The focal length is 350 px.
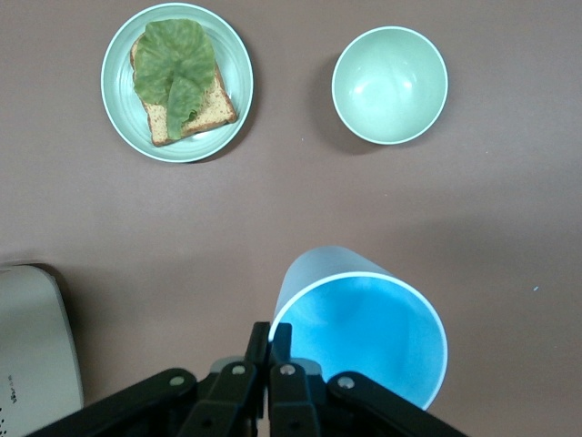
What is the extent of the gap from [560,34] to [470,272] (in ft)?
1.070

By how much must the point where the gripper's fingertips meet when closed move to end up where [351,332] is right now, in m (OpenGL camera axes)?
(0.046, -0.007, -0.057)

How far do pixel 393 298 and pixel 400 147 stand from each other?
1.041 ft

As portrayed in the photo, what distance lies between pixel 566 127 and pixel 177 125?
506mm

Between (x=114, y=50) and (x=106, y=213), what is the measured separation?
8.52 inches

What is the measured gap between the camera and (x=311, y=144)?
0.475 metres

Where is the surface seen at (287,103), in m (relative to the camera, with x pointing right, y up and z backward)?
(-0.008, 0.159, -0.470)

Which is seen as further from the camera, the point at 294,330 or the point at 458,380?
the point at 458,380

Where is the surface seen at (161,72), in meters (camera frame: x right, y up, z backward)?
(-0.168, 0.191, -0.445)

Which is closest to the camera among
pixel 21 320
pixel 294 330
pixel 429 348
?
pixel 429 348

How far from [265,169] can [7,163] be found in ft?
1.202

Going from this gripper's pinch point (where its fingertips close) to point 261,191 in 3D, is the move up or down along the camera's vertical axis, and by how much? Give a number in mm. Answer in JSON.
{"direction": "up", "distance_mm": 104}

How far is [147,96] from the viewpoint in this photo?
1.467ft

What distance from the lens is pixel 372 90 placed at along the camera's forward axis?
1.496ft

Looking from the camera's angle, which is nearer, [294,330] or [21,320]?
[294,330]

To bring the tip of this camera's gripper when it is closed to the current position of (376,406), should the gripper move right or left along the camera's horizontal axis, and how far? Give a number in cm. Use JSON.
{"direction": "right", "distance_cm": 3.3}

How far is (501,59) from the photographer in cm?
45.3

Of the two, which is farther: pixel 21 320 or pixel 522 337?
pixel 522 337

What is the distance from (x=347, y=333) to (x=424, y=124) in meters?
0.301

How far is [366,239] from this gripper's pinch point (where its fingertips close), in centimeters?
34.1

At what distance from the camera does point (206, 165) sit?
483 millimetres

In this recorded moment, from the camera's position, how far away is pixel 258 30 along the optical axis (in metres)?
0.462

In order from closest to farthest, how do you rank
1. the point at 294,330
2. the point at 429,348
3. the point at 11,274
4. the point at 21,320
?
the point at 429,348 < the point at 294,330 < the point at 21,320 < the point at 11,274

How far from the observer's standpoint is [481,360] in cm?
49.7

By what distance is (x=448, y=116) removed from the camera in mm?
464

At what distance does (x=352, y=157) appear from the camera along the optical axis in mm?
474

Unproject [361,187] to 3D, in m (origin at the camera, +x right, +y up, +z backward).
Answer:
(0.091, 0.048, -0.478)
